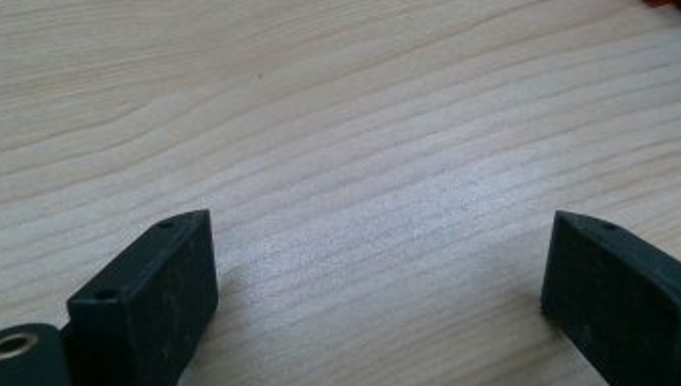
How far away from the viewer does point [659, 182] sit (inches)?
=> 4.7 inches.
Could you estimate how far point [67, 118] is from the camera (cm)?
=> 13.0 centimeters.
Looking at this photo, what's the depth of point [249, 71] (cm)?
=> 14.0 centimeters.
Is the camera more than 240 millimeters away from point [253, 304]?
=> Nope.
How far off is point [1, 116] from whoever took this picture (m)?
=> 0.130 meters.
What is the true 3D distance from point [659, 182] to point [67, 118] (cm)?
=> 16.9 centimeters.
